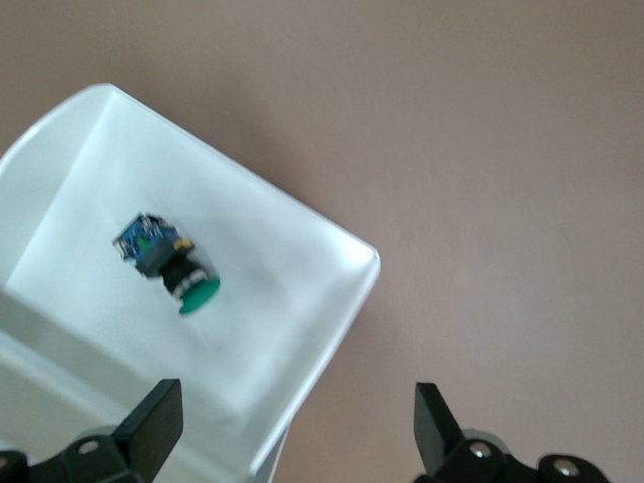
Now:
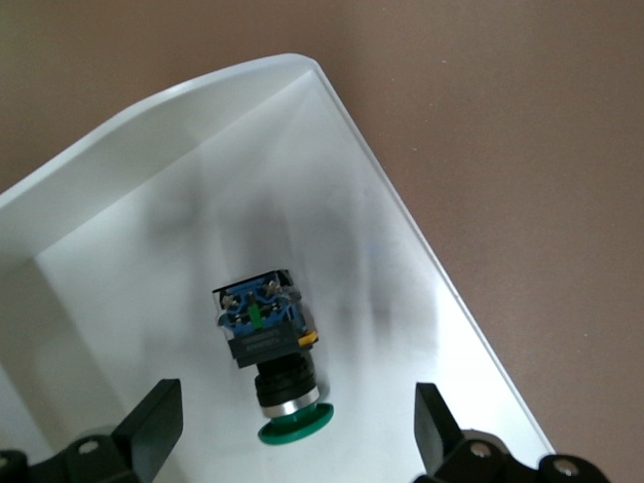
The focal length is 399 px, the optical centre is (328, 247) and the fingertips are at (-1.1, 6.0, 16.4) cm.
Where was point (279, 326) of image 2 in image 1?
[159, 243]
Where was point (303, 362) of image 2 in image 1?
[184, 257]
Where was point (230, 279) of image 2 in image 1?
[120, 232]
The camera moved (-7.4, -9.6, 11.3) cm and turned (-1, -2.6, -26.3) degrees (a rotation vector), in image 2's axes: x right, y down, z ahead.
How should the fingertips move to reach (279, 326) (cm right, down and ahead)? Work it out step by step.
Same point in image 1: (159, 243)
Lens distortion: small
Without the rotation = (159, 243) rotated by (1, 2.6, 26.3) degrees = (199, 167)
Shift in y = 167 - 326 = -159 px
Pixels from centre = 167 - 247 = -80 px
Depth = (focal length * move down - pixels from centre * move ahead) / shift = (399 * (-9.6) - (-80) * 11.3) / (-159) = (-3830.4 - (-904)) / (-159) = -2926.4 / (-159) = 18.4 cm
Right of the camera = (x - centre x) * depth / focal length = (279 - 328) * 18.4 / 399 = -2.3 cm
Down from the camera = (y - centre y) * depth / focal length = (326 - 247) * 18.4 / 399 = 3.6 cm
Offset = (right, down, depth) - fingertips = (-2.3, 3.6, 18.4) - (-1.1, 6.0, 16.4) = (-1.2, -2.4, 2.0) cm
Between the fingers? no
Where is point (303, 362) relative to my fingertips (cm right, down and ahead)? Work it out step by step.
Same point in image 1: (184, 257)
Lens distortion: small
Without the rotation = (184, 257) rotated by (1, 2.6, 26.3) degrees = (215, 190)
Shift in y = 190 - 362 = -172 px
Pixels from centre = 190 - 247 = -57 px
Depth = (focal length * move down - pixels from centre * move ahead) / shift = (399 * (-9.6) - (-57) * 11.3) / (-172) = (-3830.4 - (-644.1)) / (-172) = -3186.3 / (-172) = 18.5 cm
Right of the camera = (x - centre x) * depth / focal length = (303 - 328) * 18.5 / 399 = -1.2 cm
Down from the camera = (y - centre y) * depth / focal length = (362 - 247) * 18.5 / 399 = 5.3 cm
Offset = (right, down, depth) - fingertips = (-1.2, 5.3, 18.5) - (-1.1, 6.0, 16.4) = (-0.1, -0.7, 2.1) cm
Between the fingers? no
